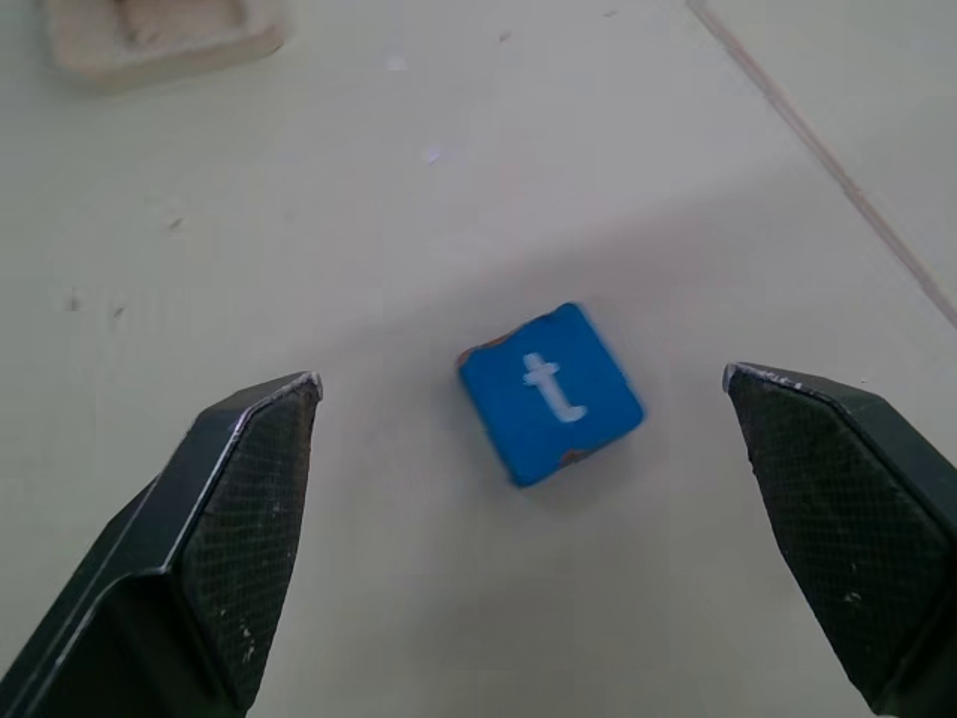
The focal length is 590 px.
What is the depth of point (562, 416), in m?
0.124
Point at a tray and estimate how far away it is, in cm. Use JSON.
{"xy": [157, 35], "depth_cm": 17.5}
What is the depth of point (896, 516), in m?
0.063
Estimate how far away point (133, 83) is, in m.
0.168
